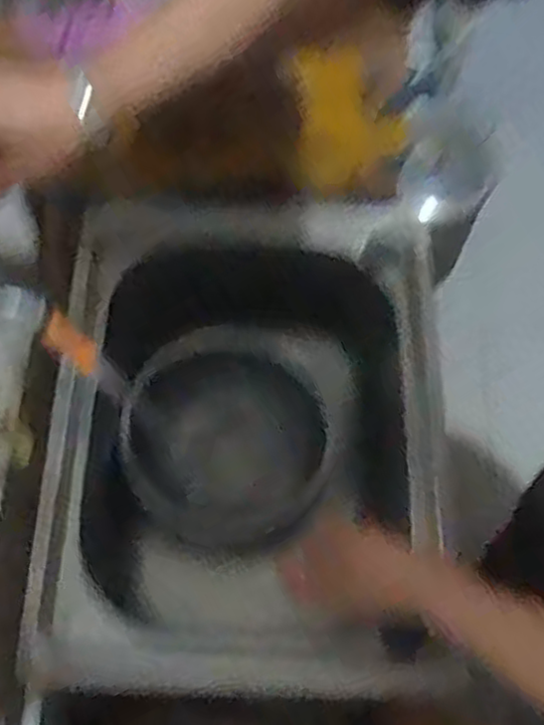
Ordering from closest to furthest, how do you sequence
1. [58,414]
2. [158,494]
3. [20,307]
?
[20,307] → [58,414] → [158,494]

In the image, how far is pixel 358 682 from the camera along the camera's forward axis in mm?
543

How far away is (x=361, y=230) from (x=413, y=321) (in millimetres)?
123

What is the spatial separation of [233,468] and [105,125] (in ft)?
1.268

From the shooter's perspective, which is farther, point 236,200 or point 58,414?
point 236,200

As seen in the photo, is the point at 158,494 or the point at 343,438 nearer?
the point at 158,494

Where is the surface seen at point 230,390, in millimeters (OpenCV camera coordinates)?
(-46, 31, 796)

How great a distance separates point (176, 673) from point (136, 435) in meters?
0.263

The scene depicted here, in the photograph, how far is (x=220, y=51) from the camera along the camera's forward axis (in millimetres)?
493

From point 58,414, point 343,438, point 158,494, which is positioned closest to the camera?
point 58,414

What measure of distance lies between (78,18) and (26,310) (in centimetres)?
25.1

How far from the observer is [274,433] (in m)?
0.791

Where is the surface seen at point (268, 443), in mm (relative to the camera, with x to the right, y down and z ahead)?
(-4, 88, 784)

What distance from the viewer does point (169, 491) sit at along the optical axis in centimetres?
72.9

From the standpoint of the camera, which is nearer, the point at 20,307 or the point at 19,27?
the point at 20,307

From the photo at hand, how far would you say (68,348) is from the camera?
25.21 inches

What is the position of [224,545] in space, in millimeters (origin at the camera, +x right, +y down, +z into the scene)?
(-49, 186, 723)

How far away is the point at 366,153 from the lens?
0.750m

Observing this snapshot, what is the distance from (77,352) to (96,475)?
5.31 inches

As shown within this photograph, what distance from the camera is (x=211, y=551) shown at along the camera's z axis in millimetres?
718

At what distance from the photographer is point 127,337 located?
84.4 centimetres

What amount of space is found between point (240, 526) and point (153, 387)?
173mm

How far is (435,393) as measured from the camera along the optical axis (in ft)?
2.310
